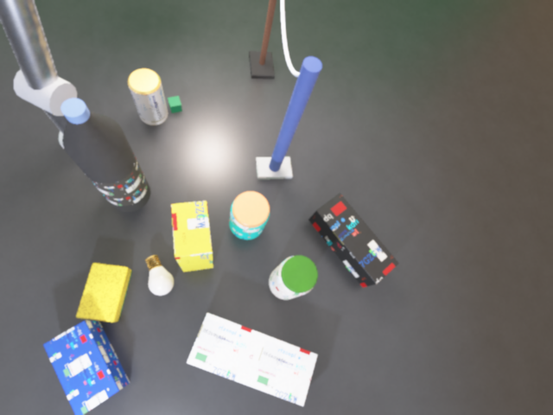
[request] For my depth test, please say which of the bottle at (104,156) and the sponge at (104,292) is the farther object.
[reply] the sponge
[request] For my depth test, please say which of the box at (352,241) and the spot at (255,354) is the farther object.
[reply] the box at (352,241)
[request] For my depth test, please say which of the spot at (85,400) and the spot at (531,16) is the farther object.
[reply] the spot at (531,16)
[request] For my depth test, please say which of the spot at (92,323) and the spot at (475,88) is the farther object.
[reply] the spot at (475,88)
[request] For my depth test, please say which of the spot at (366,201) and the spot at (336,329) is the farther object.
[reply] the spot at (366,201)
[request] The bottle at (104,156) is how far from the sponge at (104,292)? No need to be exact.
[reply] around 27 centimetres
